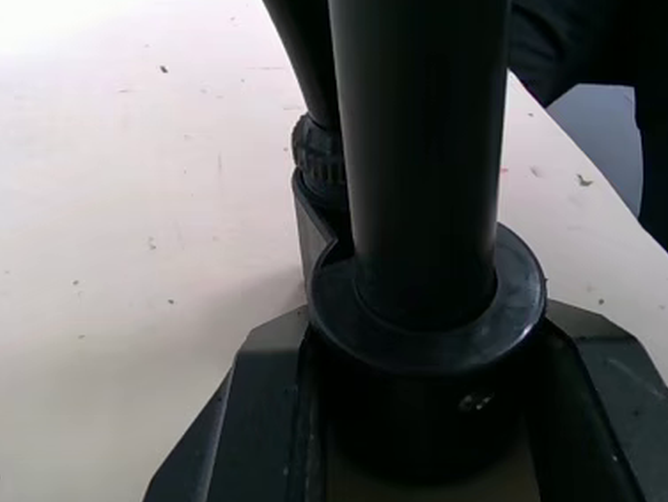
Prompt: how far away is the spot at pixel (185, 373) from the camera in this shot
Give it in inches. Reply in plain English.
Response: Somewhere near 4.2 in.

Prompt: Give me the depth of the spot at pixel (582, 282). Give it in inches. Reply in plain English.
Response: Its depth is about 4.7 in.

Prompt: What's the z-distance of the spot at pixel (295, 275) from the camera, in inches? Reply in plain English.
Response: 4.7 in or so.

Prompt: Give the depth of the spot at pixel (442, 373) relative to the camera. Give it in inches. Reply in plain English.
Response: The depth is 2.9 in.

